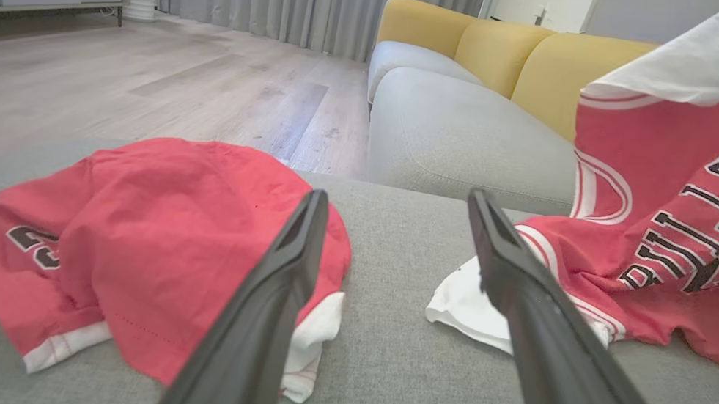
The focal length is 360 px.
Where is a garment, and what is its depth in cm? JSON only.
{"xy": [119, 245], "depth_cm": 16.9}
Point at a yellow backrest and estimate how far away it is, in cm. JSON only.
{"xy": [498, 43], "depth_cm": 189.9}
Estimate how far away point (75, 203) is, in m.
0.207
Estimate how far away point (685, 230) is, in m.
0.287
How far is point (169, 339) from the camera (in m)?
0.173
